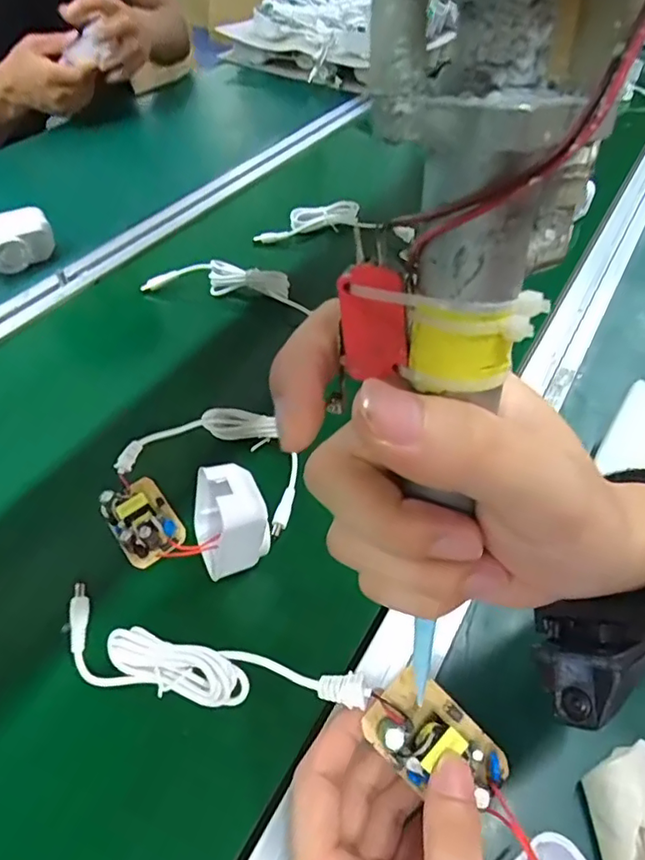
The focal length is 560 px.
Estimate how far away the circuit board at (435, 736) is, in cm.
23.6
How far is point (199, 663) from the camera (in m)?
0.270
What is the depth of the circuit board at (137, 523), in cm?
35.7
